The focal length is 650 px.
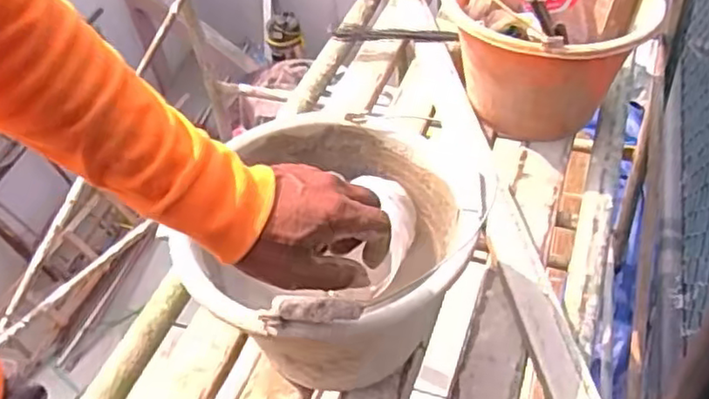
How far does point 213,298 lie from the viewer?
0.58m

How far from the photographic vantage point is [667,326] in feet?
4.88

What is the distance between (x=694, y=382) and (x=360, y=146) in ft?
3.04

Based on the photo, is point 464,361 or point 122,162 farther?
point 464,361

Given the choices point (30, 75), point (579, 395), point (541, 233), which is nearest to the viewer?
point (30, 75)

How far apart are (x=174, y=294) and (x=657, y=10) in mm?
749

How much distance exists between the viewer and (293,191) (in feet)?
1.49

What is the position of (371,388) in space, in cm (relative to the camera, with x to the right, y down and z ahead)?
(1.9, 20.0, 70.9)

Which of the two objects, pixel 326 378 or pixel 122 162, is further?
pixel 326 378

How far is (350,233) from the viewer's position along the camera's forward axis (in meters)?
0.46

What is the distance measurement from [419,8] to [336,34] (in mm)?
177

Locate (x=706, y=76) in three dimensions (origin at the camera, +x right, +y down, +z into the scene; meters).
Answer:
(0.857, -0.301, 1.555)

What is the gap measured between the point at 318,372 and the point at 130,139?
1.171 feet

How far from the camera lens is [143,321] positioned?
0.79 meters

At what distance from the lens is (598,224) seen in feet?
2.70

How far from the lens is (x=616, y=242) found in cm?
177.7

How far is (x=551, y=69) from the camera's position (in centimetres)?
79.6

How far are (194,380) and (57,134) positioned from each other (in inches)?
16.44

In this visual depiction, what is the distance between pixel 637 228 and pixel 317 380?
132.5 cm

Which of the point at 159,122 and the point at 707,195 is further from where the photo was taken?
the point at 707,195

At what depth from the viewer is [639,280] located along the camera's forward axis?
1731 mm

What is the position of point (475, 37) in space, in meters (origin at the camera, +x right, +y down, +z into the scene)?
(0.151, -0.204, 0.799)

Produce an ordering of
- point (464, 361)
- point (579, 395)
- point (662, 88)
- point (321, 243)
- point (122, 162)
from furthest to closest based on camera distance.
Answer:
point (662, 88) > point (464, 361) > point (579, 395) > point (321, 243) > point (122, 162)
